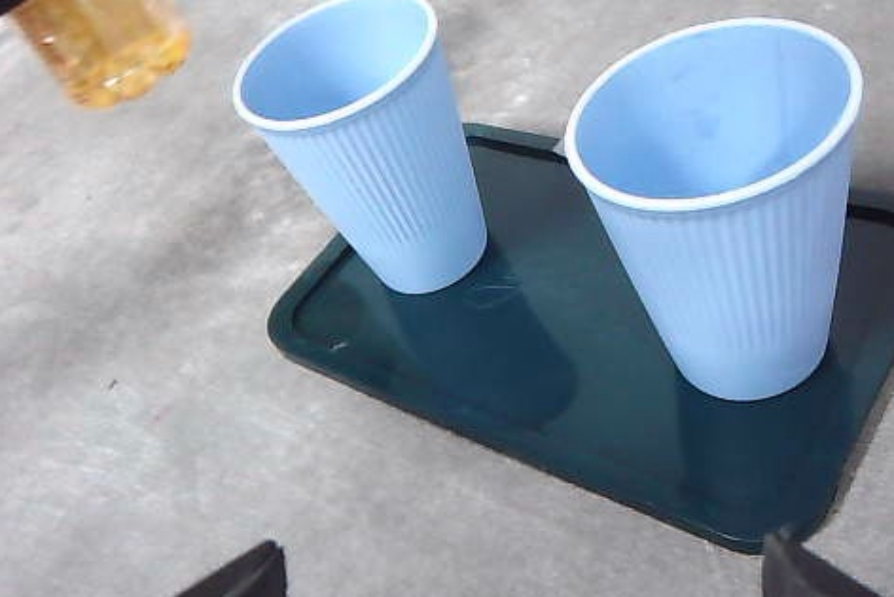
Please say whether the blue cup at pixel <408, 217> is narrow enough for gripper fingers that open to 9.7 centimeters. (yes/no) yes
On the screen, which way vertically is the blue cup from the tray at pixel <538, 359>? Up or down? up
